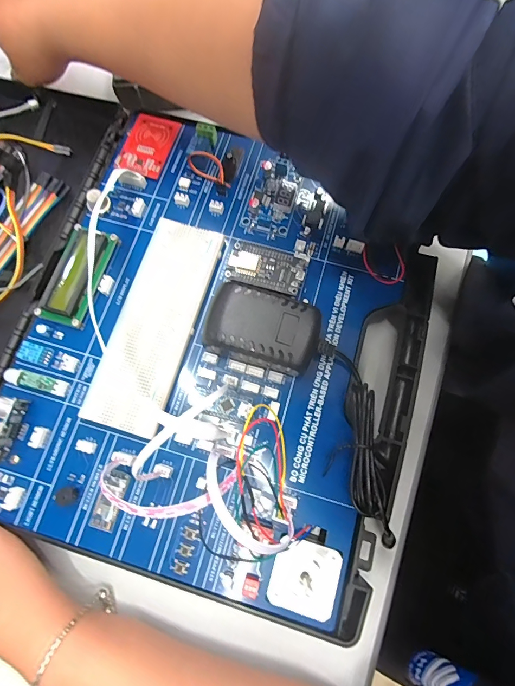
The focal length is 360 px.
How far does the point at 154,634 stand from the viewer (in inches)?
9.47

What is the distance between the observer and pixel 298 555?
0.236 metres

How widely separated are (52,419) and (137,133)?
0.252 meters

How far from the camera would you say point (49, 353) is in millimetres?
268

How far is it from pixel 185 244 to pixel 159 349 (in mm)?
87

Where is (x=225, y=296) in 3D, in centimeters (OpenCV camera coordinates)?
(-2.2, -3.2, 24.3)

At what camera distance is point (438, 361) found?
0.301 metres

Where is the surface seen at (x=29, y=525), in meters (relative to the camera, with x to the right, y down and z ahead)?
(-0.153, 0.122, 0.238)

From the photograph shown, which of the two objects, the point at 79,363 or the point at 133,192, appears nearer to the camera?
the point at 79,363

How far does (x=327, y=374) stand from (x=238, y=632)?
20.1cm

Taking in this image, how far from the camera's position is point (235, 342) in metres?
0.237

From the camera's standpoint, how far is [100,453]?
0.832 ft

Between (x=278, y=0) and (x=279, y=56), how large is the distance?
2.1cm

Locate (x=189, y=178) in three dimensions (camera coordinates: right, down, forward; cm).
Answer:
(-5.9, -14.3, 30.8)

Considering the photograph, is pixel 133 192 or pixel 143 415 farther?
pixel 133 192

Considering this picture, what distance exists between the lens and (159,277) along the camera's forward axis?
0.274 meters

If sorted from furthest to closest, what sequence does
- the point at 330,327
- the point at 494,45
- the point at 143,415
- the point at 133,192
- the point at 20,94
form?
the point at 20,94
the point at 133,192
the point at 330,327
the point at 143,415
the point at 494,45

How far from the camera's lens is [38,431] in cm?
25.2

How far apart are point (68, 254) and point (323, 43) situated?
22.4 centimetres

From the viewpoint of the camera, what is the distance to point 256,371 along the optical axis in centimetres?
26.3

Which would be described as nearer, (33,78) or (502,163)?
(502,163)

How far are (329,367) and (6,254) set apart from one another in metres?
0.299

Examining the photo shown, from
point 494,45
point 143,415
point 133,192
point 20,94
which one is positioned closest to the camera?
point 494,45
